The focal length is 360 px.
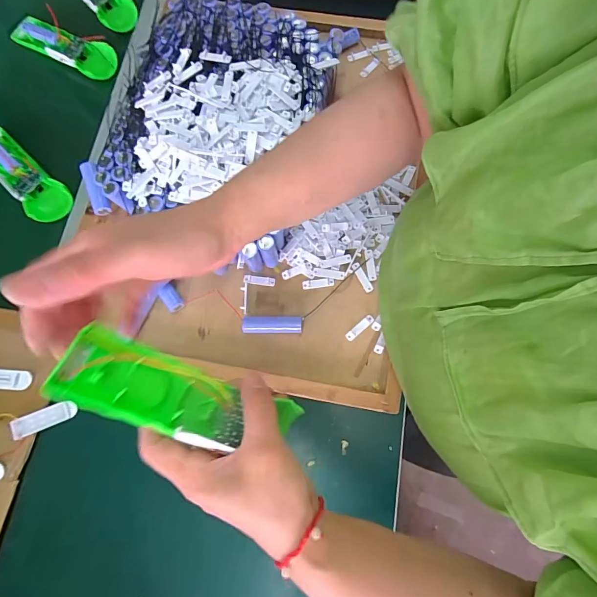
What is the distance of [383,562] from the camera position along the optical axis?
0.782 ft

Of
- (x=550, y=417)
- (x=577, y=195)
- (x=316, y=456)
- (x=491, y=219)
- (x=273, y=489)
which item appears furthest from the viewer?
(x=316, y=456)

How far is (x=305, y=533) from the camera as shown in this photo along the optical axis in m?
0.233

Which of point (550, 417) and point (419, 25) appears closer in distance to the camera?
point (550, 417)

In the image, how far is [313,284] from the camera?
0.420 meters

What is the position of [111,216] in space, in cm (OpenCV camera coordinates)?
(-22.9, -10.4, 45.6)

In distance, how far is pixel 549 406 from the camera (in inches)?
7.12

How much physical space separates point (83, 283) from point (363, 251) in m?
0.298

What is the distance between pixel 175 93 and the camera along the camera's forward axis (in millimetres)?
398

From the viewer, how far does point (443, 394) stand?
0.870 ft

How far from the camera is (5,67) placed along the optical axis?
0.831 meters

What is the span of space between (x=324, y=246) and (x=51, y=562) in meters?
0.423

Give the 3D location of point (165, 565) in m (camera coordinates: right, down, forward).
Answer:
(-0.138, 0.280, 0.421)

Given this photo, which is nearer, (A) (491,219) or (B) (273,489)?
(A) (491,219)

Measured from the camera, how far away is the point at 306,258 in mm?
418

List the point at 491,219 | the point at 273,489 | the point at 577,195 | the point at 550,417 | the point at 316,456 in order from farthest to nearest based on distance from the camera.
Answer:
the point at 316,456
the point at 273,489
the point at 491,219
the point at 550,417
the point at 577,195

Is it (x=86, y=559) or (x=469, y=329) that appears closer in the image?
(x=469, y=329)

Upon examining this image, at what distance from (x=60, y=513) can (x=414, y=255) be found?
45.1 cm

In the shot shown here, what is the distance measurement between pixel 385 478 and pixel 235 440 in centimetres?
20.4

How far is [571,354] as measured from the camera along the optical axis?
179 millimetres

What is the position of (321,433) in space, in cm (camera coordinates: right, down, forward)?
(2.7, 14.3, 39.9)

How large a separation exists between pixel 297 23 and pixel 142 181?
0.270 m

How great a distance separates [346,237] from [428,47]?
0.738 feet
